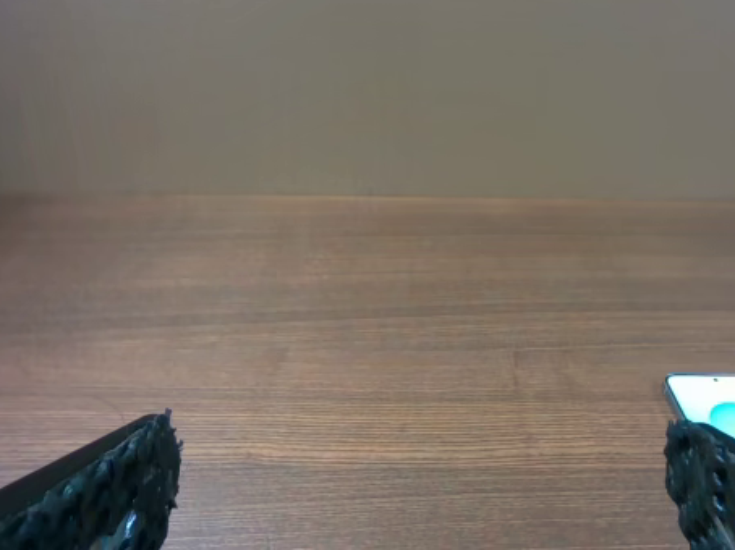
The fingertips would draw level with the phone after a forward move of 19.2 cm.
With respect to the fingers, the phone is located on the right.
